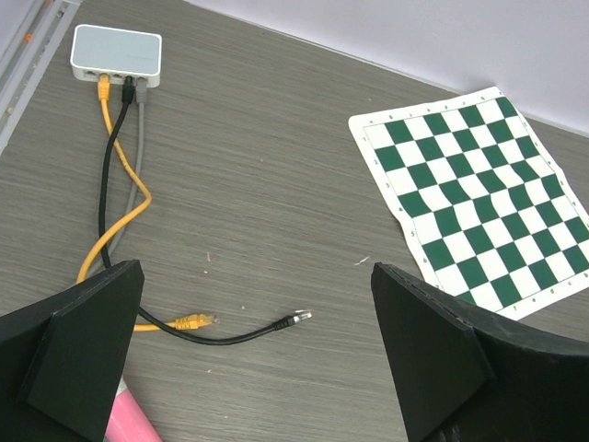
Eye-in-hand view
[request] Depth to the black plug @ (127, 87), please.
a) 11.9 inches b) 18.5 inches
[reply] b)
[request] Is point (33, 317) in front of the yellow plug @ (102, 85), as seen from the camera?
a) Yes b) No
[reply] a)
[request] Estimate the camera's range to point (448, 388).
a) 3.6 inches b) 2.4 inches
[reply] a)
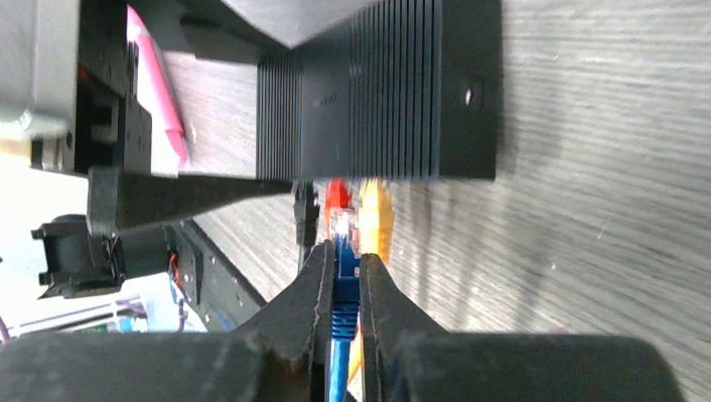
[request] Depth to the black TP-LINK switch @ (382, 95), please.
a) 2.1 inches b) 6.3 inches c) 1.2 inches d) 3.6 inches
[reply] b)
[request] Is the blue plug @ (345, 287) in front of point (544, 90), as seen from the camera?
a) Yes b) No
[reply] a)
[request] Estimate the camera's range to point (254, 289).
a) 14.8 inches b) 29.0 inches
[reply] a)
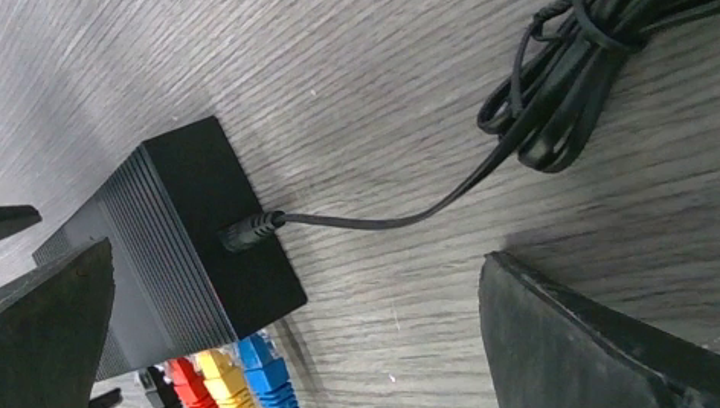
[request] Depth to point (498, 89), please.
a) 36.6 inches b) 19.1 inches c) 10.0 inches d) 5.2 inches
[reply] d)
[request] Is point (116, 297) in front of the switch @ (179, 226), as seen from the camera?
a) No b) Yes
[reply] a)
[request] Estimate the camera's range to point (717, 210).
a) 8.6 inches b) 4.7 inches c) 2.6 inches d) 15.8 inches
[reply] b)
